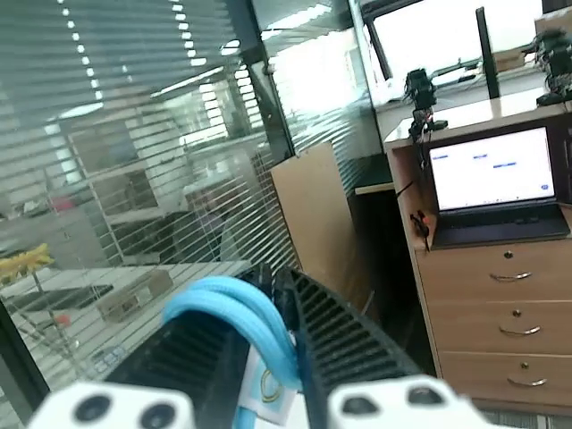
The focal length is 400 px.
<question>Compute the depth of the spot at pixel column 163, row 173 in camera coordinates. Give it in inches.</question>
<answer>about 34.4 in</answer>
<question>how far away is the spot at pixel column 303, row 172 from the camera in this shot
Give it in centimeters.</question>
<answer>about 125.9 cm</answer>
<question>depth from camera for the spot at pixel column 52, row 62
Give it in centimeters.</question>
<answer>about 69.7 cm</answer>
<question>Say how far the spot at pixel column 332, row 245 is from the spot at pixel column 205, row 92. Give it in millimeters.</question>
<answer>about 652 mm</answer>
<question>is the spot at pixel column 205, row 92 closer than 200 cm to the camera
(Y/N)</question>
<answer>Y</answer>
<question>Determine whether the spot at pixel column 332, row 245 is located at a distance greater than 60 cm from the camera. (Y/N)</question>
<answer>Y</answer>
